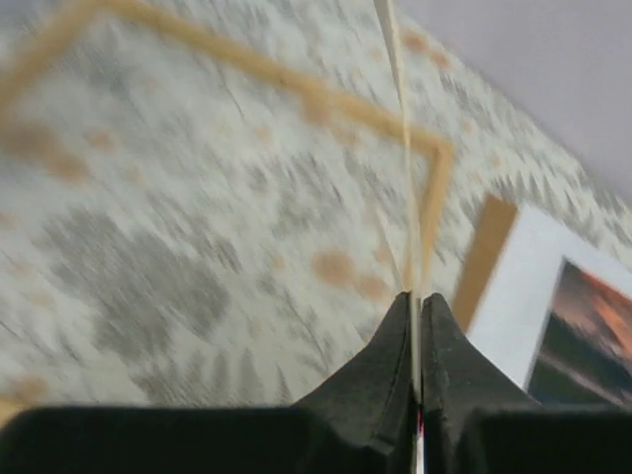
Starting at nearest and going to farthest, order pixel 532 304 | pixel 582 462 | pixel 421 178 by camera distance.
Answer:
pixel 582 462 < pixel 532 304 < pixel 421 178

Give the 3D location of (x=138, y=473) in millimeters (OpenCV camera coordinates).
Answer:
(-9, 13, 34)

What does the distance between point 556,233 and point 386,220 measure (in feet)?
0.696

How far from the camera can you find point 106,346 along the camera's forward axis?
473mm

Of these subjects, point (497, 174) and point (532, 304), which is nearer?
point (532, 304)

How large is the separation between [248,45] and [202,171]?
179 mm

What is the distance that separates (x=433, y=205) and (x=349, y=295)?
14.7 cm

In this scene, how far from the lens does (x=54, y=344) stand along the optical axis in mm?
465

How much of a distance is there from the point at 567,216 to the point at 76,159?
51.8 centimetres

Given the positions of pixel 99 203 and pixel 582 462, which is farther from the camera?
pixel 99 203

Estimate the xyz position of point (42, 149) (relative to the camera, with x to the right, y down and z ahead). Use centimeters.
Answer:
(-22.6, -7.4, 54.0)

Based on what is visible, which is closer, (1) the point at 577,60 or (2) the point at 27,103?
(2) the point at 27,103

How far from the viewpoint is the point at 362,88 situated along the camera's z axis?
2.220ft

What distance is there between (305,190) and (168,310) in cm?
17.5

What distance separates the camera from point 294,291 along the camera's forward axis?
1.743 ft

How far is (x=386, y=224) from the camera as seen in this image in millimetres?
591

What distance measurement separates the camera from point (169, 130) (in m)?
0.582

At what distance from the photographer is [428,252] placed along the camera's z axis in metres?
0.587

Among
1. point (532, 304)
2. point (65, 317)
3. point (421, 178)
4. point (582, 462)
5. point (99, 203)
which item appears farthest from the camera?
point (421, 178)

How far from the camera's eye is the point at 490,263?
0.599m

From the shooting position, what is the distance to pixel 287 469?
0.108 ft

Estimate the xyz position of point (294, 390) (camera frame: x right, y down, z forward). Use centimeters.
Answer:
(-1.5, 12.5, 48.8)

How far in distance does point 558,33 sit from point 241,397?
0.523m
